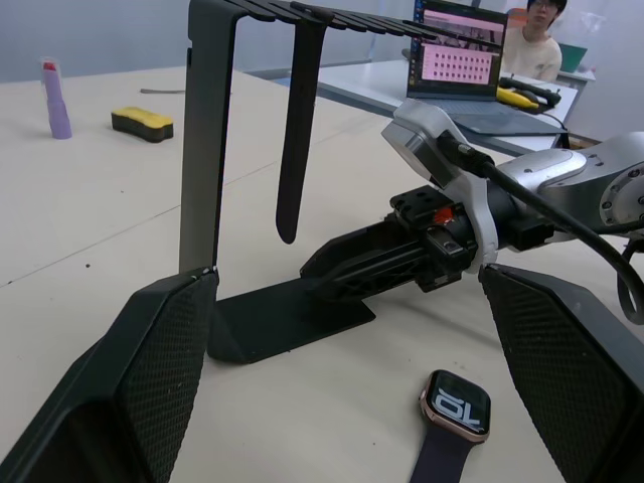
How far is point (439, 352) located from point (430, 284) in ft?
0.144

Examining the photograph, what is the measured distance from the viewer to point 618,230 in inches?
9.88

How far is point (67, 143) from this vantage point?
425 millimetres

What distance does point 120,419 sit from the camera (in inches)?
2.26

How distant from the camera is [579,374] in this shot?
0.065 metres

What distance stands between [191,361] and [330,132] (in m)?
0.553

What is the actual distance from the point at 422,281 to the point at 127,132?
1.294 ft

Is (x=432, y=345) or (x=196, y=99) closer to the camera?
(x=196, y=99)

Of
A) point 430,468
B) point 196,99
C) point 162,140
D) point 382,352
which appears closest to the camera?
point 196,99

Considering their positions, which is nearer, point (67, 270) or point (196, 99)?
point (196, 99)

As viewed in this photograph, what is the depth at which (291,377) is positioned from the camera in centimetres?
21.9

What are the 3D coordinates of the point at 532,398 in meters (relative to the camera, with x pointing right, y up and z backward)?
(0.044, -0.032, -0.079)

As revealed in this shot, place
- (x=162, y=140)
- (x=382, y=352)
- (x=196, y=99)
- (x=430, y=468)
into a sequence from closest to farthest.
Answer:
1. (x=196, y=99)
2. (x=430, y=468)
3. (x=382, y=352)
4. (x=162, y=140)

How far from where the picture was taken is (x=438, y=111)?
0.210 m

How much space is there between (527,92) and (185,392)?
1.316m

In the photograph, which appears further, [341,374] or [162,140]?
[162,140]

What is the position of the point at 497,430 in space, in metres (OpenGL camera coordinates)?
(0.097, -0.103, -0.211)

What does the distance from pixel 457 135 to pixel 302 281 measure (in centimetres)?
14.2

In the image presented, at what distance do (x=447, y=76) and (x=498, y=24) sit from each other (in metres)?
0.192

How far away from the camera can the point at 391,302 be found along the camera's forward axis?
0.284m

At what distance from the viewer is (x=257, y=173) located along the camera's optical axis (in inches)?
17.12

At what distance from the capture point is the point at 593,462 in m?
0.063

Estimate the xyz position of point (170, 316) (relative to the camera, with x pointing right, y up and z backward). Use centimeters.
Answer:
(-2.8, -1.4, -7.3)
